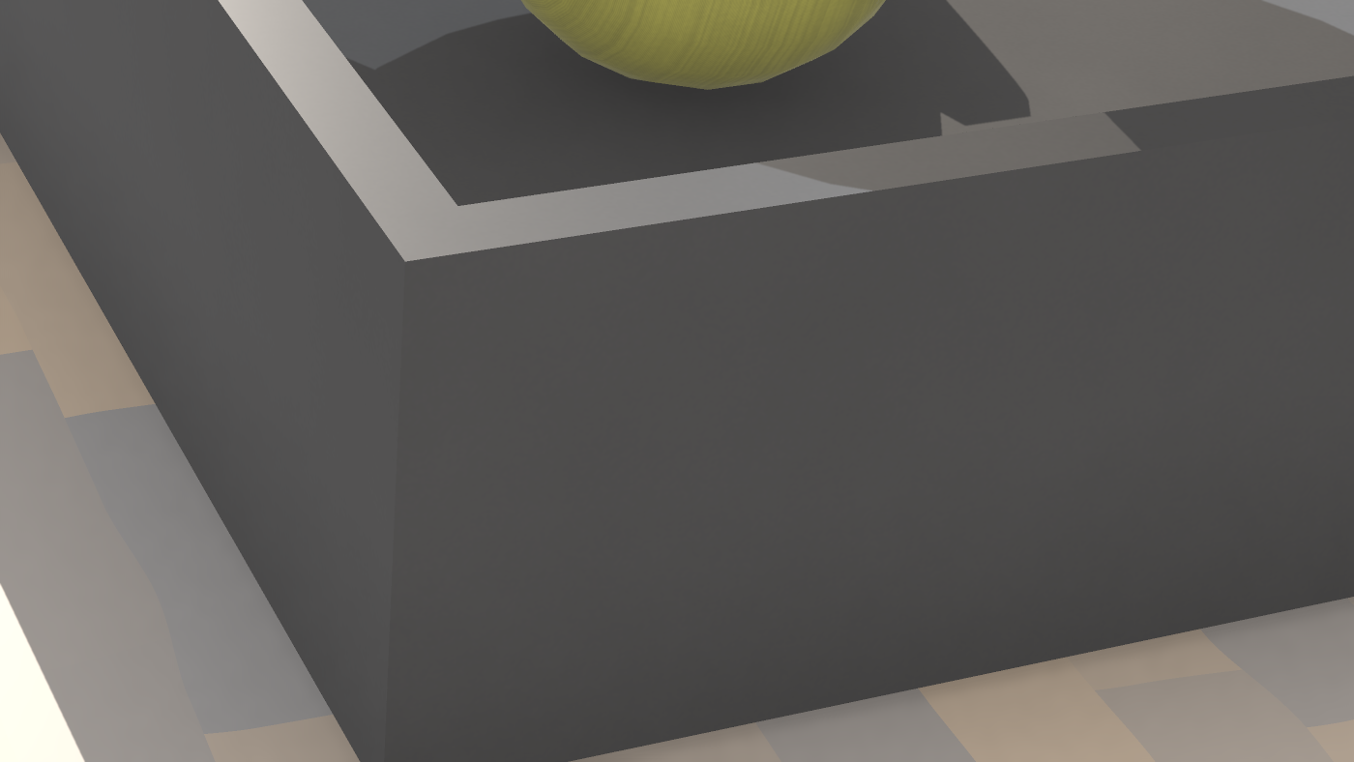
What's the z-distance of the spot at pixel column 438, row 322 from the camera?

0.403 m

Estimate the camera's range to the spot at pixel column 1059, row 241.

0.434 m

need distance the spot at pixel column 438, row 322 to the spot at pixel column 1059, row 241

0.079 m

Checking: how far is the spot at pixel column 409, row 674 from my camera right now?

0.428 m

